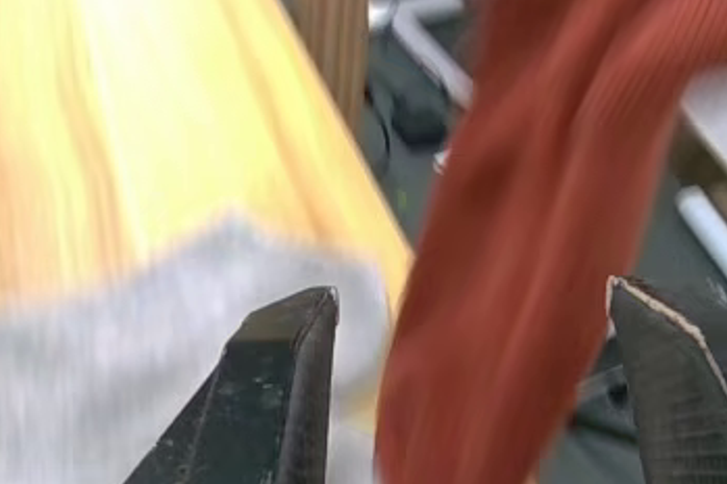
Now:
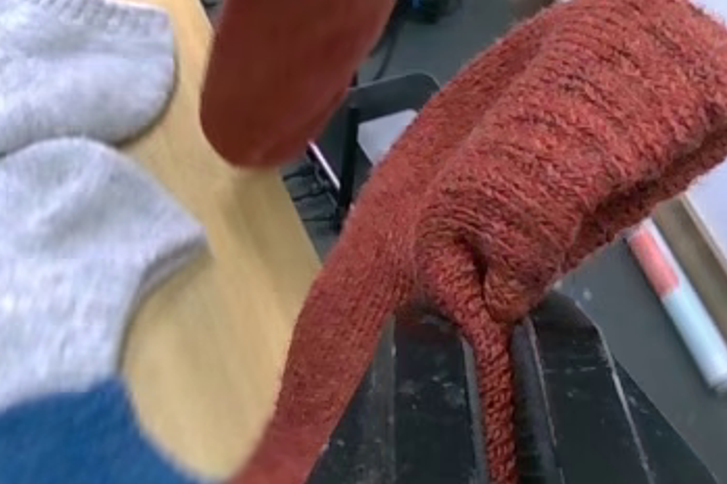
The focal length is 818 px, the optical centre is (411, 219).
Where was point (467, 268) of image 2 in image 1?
moved
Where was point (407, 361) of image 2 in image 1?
on the gripper
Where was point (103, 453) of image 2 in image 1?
out of view
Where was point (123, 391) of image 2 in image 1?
out of view
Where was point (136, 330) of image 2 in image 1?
out of view
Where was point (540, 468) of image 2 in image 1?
on the gripper
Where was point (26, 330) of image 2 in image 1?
out of view
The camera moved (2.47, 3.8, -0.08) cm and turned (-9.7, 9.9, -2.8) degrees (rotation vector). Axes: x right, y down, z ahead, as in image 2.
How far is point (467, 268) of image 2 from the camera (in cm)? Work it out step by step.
Same point in image 1: it moved, so can't triangulate
Estimated depth ≈ 8.1 cm
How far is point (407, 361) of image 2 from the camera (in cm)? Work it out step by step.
Same point in image 1: it moves with the camera, so can't triangulate
Estimated depth ≈ 7.4 cm
